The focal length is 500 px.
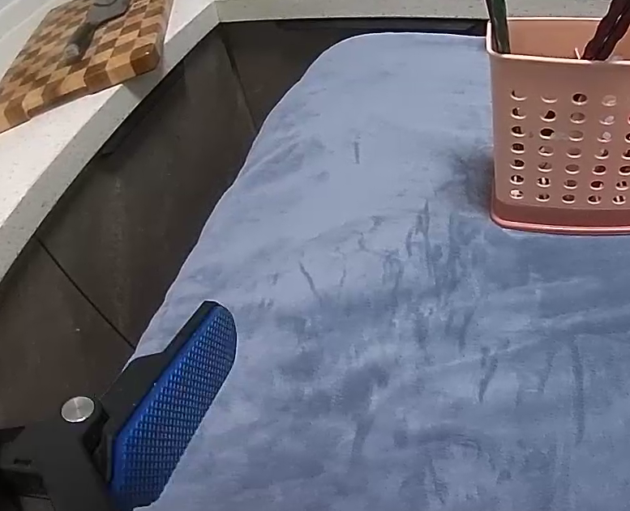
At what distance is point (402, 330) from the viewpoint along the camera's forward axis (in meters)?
0.322

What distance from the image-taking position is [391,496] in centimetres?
25.6

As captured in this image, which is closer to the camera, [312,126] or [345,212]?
[345,212]

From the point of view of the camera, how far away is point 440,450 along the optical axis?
0.265 m

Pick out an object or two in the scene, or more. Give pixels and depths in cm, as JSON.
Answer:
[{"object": "pink holder", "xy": [610, 131], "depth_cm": 26.0}]

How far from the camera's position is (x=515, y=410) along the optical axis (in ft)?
0.874

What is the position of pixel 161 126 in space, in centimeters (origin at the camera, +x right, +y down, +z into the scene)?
(-21.4, -16.4, 64.5)

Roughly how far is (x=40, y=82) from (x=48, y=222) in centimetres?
20.2

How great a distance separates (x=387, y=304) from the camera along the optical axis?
337 mm

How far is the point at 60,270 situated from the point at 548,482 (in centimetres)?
51.6

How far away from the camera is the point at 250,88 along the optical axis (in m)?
0.797

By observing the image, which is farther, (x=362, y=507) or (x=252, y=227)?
(x=252, y=227)

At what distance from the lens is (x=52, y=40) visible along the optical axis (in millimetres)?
664

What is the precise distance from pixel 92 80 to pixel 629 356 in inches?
23.59

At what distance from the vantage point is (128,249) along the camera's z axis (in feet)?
2.064

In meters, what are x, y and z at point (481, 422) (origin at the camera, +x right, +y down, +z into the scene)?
(0.090, 0.101, 0.269)

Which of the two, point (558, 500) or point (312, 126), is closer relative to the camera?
point (558, 500)

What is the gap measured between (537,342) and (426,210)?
141 millimetres
